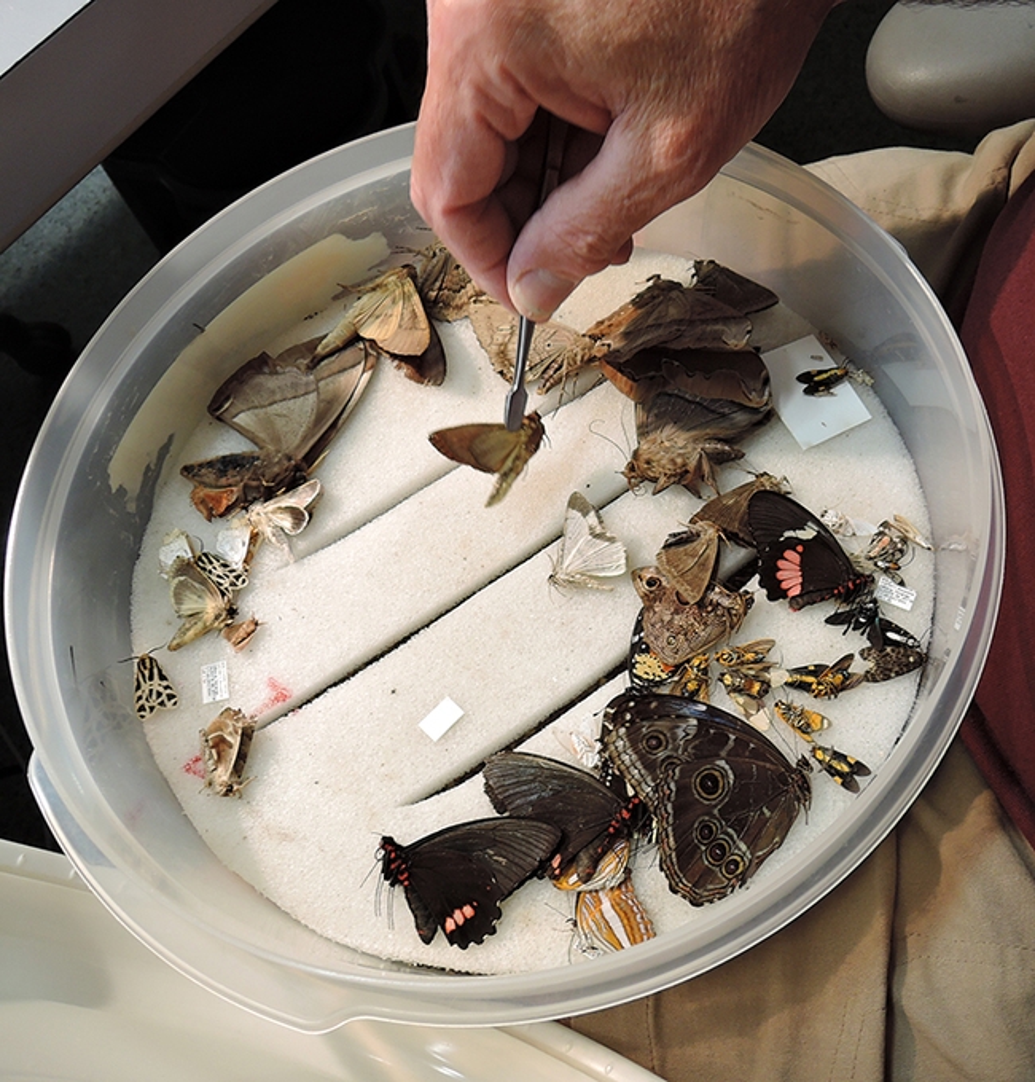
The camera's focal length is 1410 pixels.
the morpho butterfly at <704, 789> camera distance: 399 mm
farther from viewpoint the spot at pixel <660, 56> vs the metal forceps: the metal forceps
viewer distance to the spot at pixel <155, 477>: 451 mm
